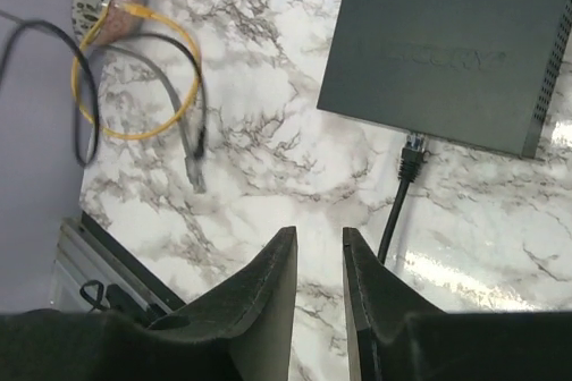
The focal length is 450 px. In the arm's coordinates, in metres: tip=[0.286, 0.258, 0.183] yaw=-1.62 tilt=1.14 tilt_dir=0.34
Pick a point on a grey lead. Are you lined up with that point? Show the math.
Grey lead: pixel (193, 167)
Going straight down, the gripper lands at: (495, 236)
Error right in the image: about -0.322 m
Error up in the image: about 0.078 m
Image right, in the arm's axes = (cos(yaw), sin(yaw)) = (cos(-1.62), sin(-1.62)) = (-0.049, -0.999)
Image up, in the arm's axes = (-sin(yaw), cos(yaw)) = (0.999, -0.049)
Move = error right * image right + error up * image up = -0.322 * (-0.049, -0.999) + 0.078 * (0.999, -0.049) = (0.094, 0.318) m
Target = tip + move = (0.286, 0.258) + (0.094, 0.318) = (0.380, 0.576) m
Length of the move = sqrt(0.094^2 + 0.318^2) = 0.332 m
Lined up (within 0.02 m)? 0.332 >= 0.02, so no
